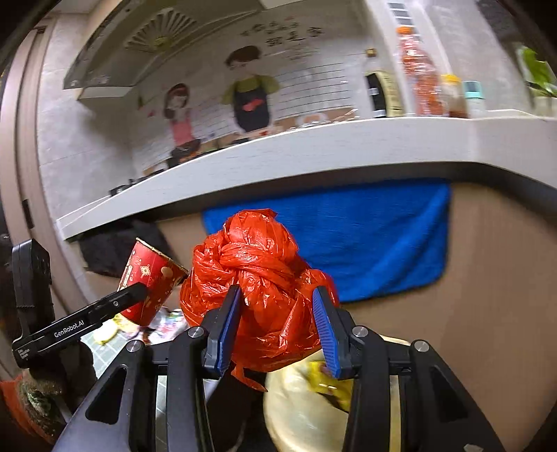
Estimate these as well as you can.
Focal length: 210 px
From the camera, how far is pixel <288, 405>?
approximately 220 millimeters
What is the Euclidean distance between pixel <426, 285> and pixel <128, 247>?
approximately 625 millimeters
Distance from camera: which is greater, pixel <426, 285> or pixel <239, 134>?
pixel <239, 134>
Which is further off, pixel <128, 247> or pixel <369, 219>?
pixel <128, 247>
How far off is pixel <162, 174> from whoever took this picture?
approximately 297 millimeters
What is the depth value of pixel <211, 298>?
approximately 119 millimeters
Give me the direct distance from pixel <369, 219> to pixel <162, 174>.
approximately 311 millimeters
